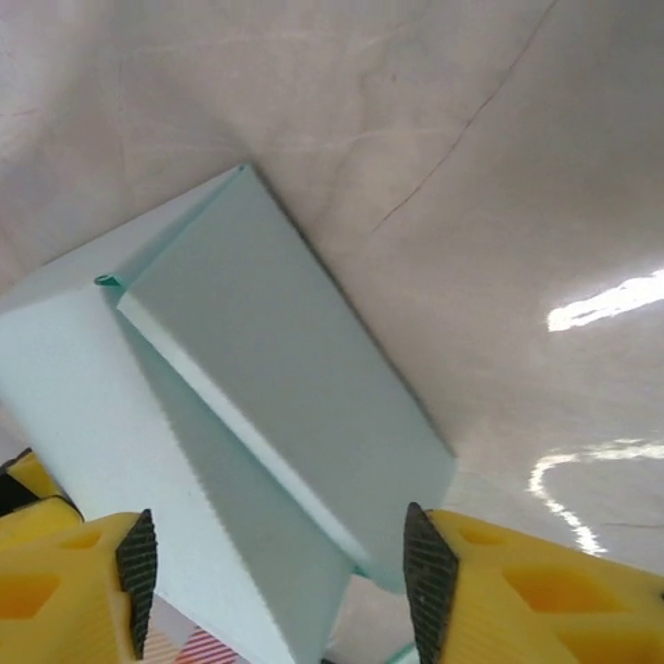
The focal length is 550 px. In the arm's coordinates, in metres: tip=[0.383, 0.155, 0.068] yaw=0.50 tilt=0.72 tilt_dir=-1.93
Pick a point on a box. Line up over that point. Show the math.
Box: at (249, 388)
Where the gripper would land: (416, 323)
Error right in the picture: about -0.021 m
Error up in the picture: about 0.003 m
Picture right, in the arm's axes = (cos(yaw), sin(yaw)) = (cos(0.50), sin(0.50)) = (0.878, 0.479)
Picture up, in the arm's axes = (-sin(yaw), cos(yaw)) = (-0.479, 0.878)
Move = error right * picture right + error up * picture up = -0.021 * (0.878, 0.479) + 0.003 * (-0.479, 0.878) = (-0.020, -0.007) m
New position = tip + move = (0.383, 0.155) + (-0.020, -0.007) = (0.363, 0.148) m
Length of the move = sqrt((-0.020)^2 + (-0.007)^2) = 0.021 m
Lined up before the move (within 0.02 m)? 0.021 >= 0.02, so no
